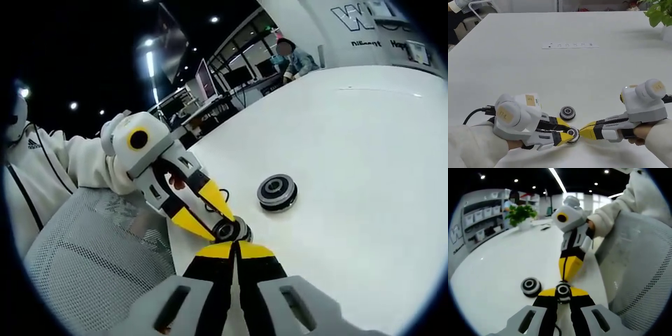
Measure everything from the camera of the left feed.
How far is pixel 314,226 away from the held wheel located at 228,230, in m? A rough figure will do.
Around 0.08 m

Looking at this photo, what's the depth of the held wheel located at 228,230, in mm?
Around 134 mm

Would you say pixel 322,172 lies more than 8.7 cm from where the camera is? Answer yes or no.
Yes

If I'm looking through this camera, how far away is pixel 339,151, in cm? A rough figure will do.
Around 15 cm

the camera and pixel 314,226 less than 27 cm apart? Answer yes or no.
Yes

